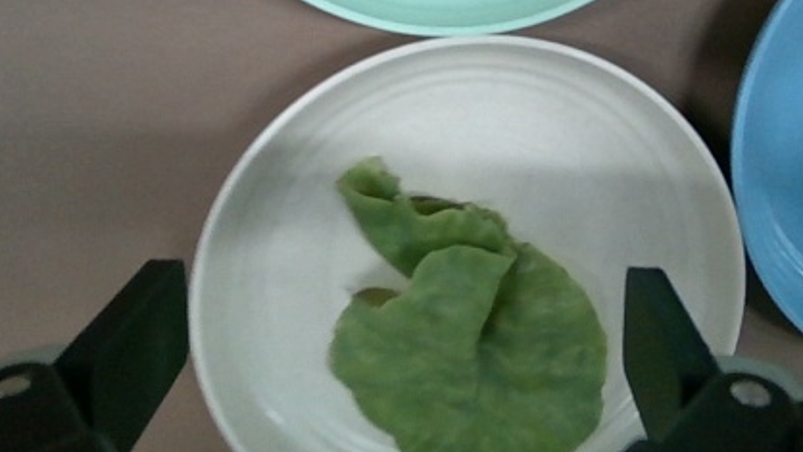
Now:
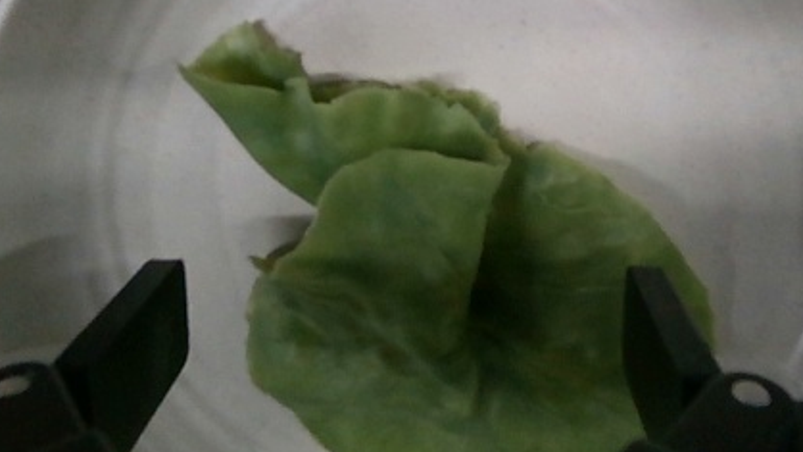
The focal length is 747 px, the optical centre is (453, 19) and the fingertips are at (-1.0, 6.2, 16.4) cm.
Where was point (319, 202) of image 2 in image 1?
[415, 272]
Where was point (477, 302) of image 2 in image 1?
[483, 332]
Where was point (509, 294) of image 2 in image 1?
[501, 329]
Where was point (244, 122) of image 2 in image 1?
[366, 217]
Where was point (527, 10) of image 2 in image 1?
[532, 169]
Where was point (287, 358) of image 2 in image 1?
[360, 358]
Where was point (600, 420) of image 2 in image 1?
[542, 406]
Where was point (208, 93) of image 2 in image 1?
[348, 199]
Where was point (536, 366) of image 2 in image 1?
[512, 372]
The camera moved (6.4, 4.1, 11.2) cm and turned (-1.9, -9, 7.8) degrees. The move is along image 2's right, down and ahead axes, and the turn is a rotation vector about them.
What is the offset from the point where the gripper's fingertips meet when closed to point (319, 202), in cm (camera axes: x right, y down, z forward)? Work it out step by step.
In image 1: (415, 272)
Lens distortion: small
Corrected for the turn = (415, 272) rotated by (1.9, 9, -7.8) degrees = (565, 241)
Disparity in x = 565 - 319 = 246 px
Pixels from centre = 565 - 453 = 112 px
Depth = (focal length * move right - pixels from centre * move ahead) / disparity = (747 * 6.4 - 112 * 11.2) / 246 = (4780.8 - 1254.4) / 246 = 3526.4 / 246 = 14.3 cm
Right of the camera = (x - centre x) * depth / focal length = (319 - 453) * 14.3 / 747 = -2.6 cm
Down from the camera = (y - centre y) * depth / focal length = (202 - 19) * 14.3 / 747 = 3.5 cm
Offset = (right, down, depth) - fingertips = (-2.6, 3.5, 14.3) - (-1.0, 6.2, 16.4) = (-1.6, -2.7, -2.1) cm
Between the fingers? no
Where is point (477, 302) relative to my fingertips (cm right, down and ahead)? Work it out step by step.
In image 1: (483, 332)
Lens distortion: small
Corrected for the turn = (483, 332) rotated by (1.9, 9, -7.8) degrees = (642, 295)
Disparity in x = 642 - 477 = 165 px
Pixels from centre = 642 - 453 = 189 px
Depth = (focal length * move right - pixels from centre * move ahead) / disparity = (747 * 6.4 - 189 * 11.2) / 165 = (4780.8 - 2116.8) / 165 = 2664 / 165 = 16.1 cm
Right of the camera = (x - centre x) * depth / focal length = (477 - 453) * 16.1 / 747 = 0.5 cm
Down from the camera = (y - centre y) * depth / focal length = (302 - 19) * 16.1 / 747 = 6.1 cm
Offset = (right, down, depth) - fingertips = (0.5, 6.1, 16.1) - (-1.0, 6.2, 16.4) = (1.5, -0.1, -0.3) cm
Between the fingers? yes
